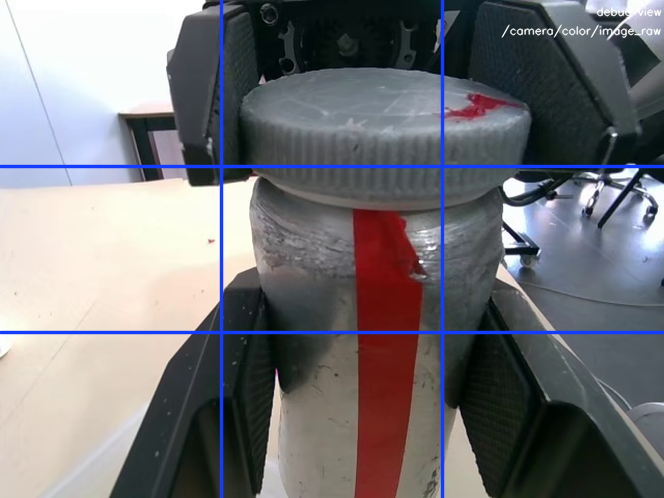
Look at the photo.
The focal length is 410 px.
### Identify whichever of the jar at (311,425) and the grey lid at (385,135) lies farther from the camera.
The jar

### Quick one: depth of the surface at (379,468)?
3.2 inches

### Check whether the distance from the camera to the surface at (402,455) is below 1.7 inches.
Nope

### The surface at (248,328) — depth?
2.6 inches

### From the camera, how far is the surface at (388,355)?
2.6 inches

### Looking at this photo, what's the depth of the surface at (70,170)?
37.0 inches

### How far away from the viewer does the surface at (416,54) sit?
4.6 inches

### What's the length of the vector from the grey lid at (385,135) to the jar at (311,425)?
2.2 inches

